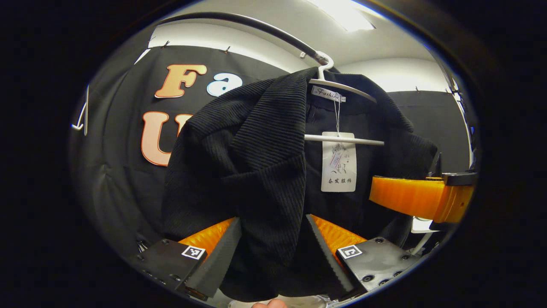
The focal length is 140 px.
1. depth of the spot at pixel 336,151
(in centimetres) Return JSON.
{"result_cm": 16.1}
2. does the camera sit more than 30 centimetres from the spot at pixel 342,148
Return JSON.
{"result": false}
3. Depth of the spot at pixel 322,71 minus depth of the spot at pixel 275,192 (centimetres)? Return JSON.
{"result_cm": 5.1}
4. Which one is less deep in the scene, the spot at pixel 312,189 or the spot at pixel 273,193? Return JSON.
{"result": "spot at pixel 273,193"}
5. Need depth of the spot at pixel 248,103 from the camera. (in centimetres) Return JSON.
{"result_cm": 15.4}
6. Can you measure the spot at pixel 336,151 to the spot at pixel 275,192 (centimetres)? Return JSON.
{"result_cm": 10.2}
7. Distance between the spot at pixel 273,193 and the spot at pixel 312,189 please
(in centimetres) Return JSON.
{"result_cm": 6.7}
